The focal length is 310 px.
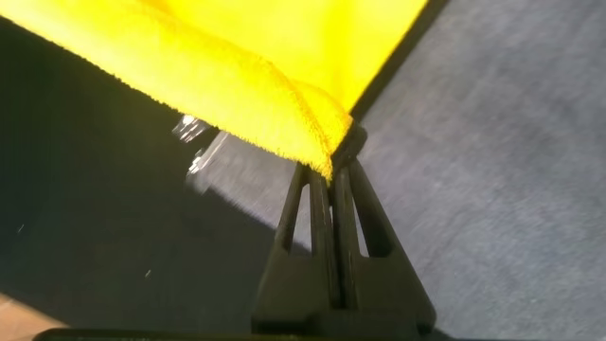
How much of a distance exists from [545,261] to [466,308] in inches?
2.61

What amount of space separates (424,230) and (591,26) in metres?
0.166

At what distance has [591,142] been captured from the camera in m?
0.204

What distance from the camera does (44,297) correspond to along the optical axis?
0.253 meters

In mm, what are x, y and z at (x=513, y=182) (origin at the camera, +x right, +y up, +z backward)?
(148, -6, -211)

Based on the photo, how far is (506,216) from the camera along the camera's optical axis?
217 millimetres

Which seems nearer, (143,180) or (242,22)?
(242,22)

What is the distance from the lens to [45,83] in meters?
0.220

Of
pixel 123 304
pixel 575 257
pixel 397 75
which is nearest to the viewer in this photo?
pixel 397 75

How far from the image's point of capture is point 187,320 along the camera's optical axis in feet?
0.824

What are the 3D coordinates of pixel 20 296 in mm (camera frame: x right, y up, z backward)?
(-234, -103, -254)

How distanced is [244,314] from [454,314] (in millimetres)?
164

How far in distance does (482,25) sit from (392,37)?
0.064 metres

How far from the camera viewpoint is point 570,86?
19.9 centimetres

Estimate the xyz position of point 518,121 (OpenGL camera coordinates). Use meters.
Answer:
(0.145, 0.035, -0.203)

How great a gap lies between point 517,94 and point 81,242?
33.7 centimetres

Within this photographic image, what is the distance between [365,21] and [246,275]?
0.196 m

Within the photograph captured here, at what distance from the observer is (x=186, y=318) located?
0.251 meters

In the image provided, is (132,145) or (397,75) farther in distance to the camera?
(132,145)

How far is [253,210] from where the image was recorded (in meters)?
0.226

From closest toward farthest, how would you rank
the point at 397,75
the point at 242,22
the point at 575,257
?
the point at 242,22, the point at 397,75, the point at 575,257

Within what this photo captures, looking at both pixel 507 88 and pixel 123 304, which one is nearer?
pixel 507 88

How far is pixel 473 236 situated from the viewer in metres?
0.221
